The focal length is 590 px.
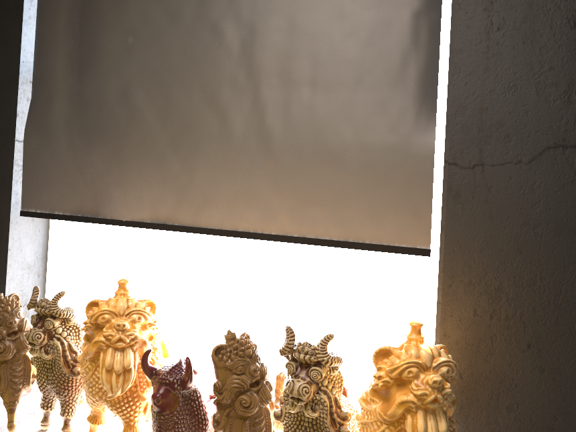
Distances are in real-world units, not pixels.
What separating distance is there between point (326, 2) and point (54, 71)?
1527mm

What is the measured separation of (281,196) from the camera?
8.50ft

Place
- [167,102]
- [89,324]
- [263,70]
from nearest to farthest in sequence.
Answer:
[89,324], [263,70], [167,102]

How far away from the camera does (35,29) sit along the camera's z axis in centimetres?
324

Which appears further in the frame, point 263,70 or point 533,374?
point 263,70

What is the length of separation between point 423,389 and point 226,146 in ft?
4.75

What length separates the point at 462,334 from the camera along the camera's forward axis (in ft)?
6.88

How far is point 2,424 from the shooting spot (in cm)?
247

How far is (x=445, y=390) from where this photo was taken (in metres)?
1.67

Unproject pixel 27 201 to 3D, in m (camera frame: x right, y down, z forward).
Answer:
(-1.39, -0.08, 3.18)

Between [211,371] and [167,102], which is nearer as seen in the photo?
[167,102]

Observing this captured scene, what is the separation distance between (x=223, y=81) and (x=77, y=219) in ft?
3.50

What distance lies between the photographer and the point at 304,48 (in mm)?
2527

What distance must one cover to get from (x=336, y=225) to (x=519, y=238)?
76cm

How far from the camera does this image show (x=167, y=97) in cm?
280

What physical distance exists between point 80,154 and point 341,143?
141 cm

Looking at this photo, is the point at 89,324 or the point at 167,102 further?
the point at 167,102

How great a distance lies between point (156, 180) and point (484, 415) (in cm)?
172

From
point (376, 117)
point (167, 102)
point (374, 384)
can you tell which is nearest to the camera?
point (374, 384)

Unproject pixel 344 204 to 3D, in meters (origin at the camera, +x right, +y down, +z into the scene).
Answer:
(0.24, -0.05, 2.48)

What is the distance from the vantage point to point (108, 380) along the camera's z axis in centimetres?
210

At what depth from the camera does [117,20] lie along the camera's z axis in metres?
2.88

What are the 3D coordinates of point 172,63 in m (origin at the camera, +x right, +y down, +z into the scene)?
(-0.55, -0.73, 2.79)
